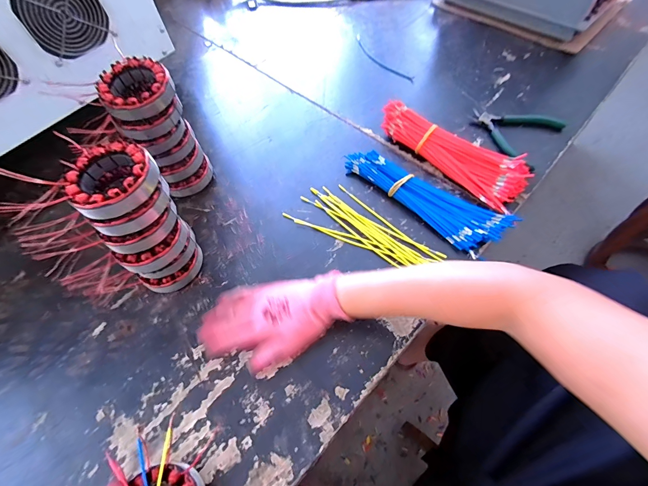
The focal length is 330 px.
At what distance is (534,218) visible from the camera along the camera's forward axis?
1050 mm

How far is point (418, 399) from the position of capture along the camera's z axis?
0.867 m

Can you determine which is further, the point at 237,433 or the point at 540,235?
the point at 540,235

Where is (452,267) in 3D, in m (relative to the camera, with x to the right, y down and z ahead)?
(0.138, 0.026, 0.353)

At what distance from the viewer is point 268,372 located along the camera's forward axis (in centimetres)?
40.0

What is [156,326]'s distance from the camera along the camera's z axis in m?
0.443

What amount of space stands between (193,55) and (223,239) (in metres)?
0.493

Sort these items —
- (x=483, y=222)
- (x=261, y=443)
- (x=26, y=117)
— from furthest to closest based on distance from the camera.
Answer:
(x=26, y=117)
(x=483, y=222)
(x=261, y=443)

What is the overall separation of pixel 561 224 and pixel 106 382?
1245mm

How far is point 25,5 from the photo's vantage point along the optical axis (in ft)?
1.536

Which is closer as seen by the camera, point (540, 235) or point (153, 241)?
point (153, 241)

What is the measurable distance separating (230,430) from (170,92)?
16.58 inches

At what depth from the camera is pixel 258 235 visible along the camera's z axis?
1.644ft

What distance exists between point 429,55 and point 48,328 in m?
0.825

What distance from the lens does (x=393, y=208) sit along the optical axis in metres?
0.509

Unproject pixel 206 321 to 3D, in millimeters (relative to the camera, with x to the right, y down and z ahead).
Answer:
(-153, 102, 429)

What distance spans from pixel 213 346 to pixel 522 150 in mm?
554

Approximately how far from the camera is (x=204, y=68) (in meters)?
0.712

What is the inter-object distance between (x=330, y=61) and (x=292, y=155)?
0.272 meters

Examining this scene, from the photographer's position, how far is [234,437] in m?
0.367

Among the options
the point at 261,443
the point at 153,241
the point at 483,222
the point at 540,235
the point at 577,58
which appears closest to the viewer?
the point at 261,443

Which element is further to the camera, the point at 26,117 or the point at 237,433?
the point at 26,117

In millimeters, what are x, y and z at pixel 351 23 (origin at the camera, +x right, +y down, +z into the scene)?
(65, -508, 763)
